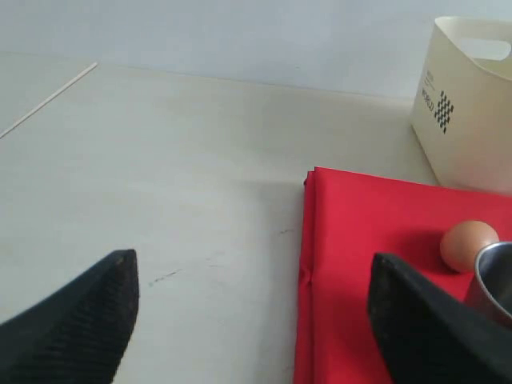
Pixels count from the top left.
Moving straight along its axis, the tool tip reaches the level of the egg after 180 millimetres.
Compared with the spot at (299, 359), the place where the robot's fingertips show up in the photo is higher.
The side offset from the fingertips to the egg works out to 168 millimetres to the right.
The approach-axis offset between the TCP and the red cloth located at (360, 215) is 226 millimetres.
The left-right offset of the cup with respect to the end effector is 155 millimetres to the right.
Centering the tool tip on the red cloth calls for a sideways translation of 96 millimetres to the right.
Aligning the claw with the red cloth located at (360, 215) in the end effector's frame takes 96 millimetres to the right and 91 millimetres down.
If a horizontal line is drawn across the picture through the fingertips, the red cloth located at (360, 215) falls above it.
